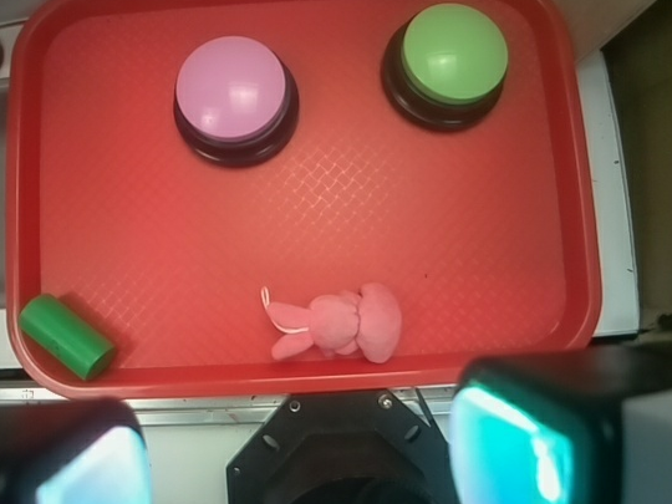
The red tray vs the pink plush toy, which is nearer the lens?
the pink plush toy
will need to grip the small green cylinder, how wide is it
3.0 centimeters
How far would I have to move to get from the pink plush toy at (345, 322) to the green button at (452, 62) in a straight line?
17.7 centimeters
